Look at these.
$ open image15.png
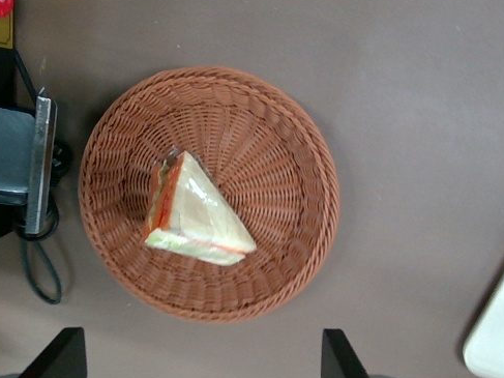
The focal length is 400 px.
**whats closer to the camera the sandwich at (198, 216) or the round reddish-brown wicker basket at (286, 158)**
sandwich

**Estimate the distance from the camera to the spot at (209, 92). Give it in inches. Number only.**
17.0

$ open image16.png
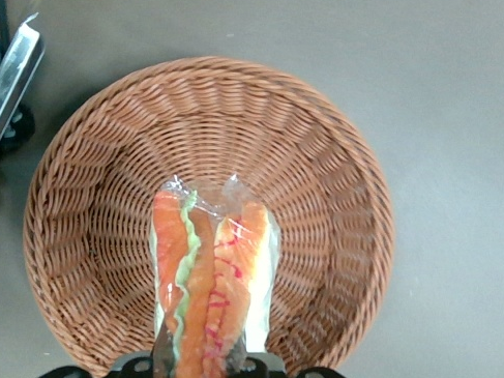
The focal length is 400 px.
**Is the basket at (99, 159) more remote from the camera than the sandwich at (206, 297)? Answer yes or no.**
yes

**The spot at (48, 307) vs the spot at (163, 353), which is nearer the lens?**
spot at (163, 353)

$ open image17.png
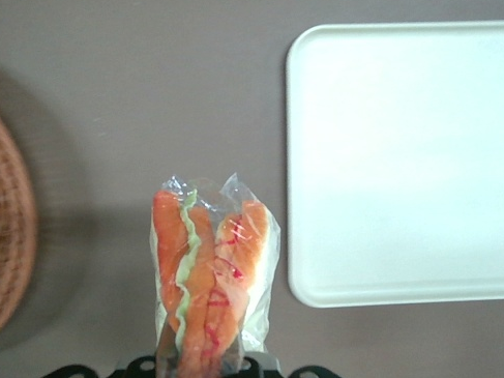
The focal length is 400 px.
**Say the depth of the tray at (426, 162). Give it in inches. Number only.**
15.6

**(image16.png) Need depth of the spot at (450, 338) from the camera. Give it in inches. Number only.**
15.8

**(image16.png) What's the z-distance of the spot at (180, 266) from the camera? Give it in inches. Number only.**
5.7

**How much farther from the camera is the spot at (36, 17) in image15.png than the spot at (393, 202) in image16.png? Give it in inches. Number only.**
3.3

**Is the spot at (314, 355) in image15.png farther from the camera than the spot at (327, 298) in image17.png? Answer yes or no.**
yes

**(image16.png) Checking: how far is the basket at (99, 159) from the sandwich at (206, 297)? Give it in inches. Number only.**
9.3

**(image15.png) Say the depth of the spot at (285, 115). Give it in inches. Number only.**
16.1

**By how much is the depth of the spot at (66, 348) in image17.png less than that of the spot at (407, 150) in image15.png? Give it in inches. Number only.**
2.8

